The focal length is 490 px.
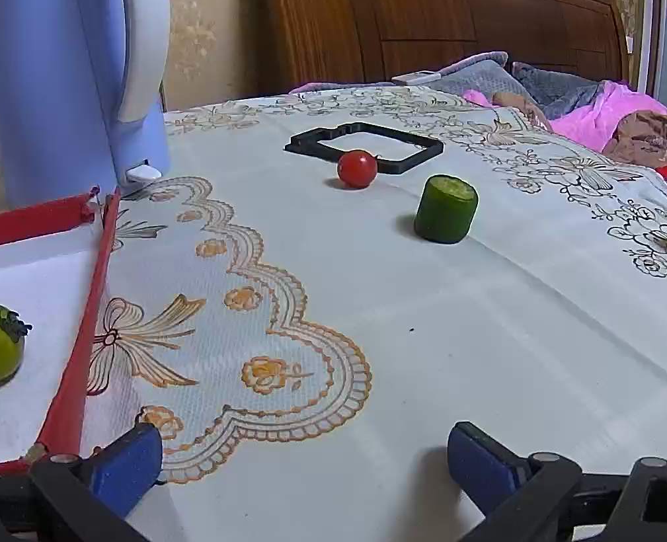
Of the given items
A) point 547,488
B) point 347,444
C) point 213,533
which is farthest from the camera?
point 347,444

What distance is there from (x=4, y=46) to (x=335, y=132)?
301mm

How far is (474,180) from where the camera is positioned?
0.366 m

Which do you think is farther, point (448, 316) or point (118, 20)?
point (118, 20)

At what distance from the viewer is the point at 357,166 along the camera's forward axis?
0.342m

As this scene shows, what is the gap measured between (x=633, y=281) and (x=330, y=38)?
2.903 feet

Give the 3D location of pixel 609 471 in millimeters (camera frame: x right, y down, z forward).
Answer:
(98, 68, 144)

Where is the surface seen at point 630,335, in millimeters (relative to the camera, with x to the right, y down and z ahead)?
(145, 28, 208)

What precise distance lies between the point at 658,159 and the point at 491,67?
51.5 centimetres

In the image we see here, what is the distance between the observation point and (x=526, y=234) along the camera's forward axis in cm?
29.2

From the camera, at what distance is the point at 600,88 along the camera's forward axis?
1.240m

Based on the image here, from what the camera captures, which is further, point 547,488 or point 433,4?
point 433,4

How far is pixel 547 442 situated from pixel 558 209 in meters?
0.216

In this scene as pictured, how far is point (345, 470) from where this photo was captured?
15.1 cm

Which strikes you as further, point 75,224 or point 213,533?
point 75,224

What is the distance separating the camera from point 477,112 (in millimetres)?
557

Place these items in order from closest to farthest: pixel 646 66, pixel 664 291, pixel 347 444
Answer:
pixel 347 444, pixel 664 291, pixel 646 66

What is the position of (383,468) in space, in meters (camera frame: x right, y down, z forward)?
(0.017, 0.064, 0.151)

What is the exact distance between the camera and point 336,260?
0.863 feet

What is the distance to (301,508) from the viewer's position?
138 millimetres

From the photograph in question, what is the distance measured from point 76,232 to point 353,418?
0.647ft

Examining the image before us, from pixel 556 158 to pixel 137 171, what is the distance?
1.210 feet

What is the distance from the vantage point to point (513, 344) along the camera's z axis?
0.670 feet
